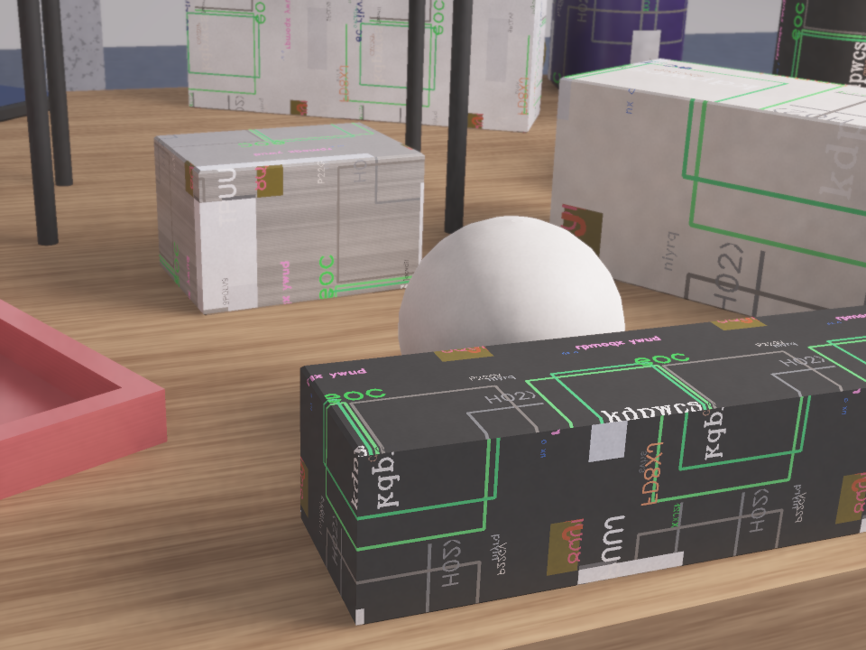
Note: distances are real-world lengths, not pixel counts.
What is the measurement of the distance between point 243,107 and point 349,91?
64 mm

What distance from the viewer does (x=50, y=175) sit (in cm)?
44.2

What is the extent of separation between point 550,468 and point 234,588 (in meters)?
0.068

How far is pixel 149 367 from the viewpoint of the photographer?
0.347 m

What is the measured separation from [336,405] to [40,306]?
0.614ft

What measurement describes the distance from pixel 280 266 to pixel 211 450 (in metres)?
0.104

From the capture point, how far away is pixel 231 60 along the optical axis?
0.682 m

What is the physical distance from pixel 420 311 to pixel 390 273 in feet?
0.407

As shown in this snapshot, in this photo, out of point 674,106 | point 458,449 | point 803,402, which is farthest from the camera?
point 674,106

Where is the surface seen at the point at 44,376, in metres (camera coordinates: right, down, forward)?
(-0.105, 0.014, 0.328)

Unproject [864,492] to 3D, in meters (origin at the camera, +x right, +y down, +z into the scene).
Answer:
(0.095, 0.037, 0.268)

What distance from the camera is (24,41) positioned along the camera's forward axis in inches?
16.64

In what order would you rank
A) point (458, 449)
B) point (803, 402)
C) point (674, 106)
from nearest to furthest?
point (458, 449)
point (803, 402)
point (674, 106)

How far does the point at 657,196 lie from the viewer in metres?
0.413

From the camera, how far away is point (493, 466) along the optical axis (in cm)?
23.1

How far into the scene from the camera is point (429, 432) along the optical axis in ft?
0.750

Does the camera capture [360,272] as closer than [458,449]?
No

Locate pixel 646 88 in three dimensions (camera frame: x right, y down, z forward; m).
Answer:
(0.072, -0.080, 0.410)

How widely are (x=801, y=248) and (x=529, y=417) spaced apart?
183 millimetres

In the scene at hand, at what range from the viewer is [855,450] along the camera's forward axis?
0.863ft

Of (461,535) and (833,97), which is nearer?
(461,535)

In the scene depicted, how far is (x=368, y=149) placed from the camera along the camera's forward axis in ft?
1.330
